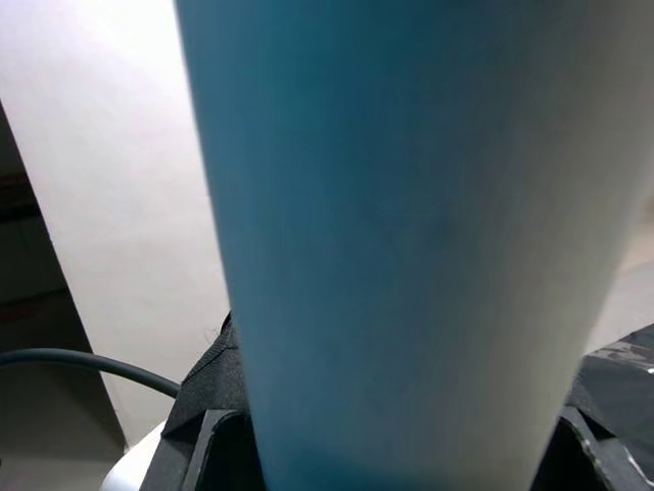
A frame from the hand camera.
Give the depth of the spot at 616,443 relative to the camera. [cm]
Approx. 6.4 centimeters.
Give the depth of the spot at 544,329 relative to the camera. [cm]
Approx. 5.3 centimeters.
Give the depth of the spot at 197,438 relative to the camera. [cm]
Approx. 6.1 centimeters.
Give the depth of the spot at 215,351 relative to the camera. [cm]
Approx. 8.0 centimeters.
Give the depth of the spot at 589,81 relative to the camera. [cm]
Approx. 4.2 centimeters.
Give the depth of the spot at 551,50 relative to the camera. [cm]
Approx. 4.0 centimeters.
